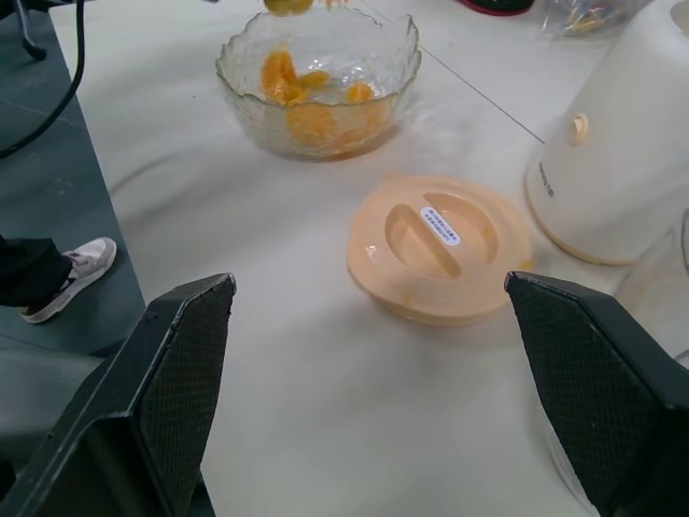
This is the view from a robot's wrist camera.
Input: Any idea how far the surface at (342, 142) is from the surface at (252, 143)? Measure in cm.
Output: 8.8 centimetres
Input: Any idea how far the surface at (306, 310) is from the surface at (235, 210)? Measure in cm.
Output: 11.1 centimetres
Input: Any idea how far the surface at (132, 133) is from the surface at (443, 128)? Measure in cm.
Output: 29.8 centimetres
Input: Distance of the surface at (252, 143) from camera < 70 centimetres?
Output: yes
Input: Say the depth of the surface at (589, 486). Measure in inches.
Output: 2.8 inches
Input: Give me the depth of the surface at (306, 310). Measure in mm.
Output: 291 millimetres
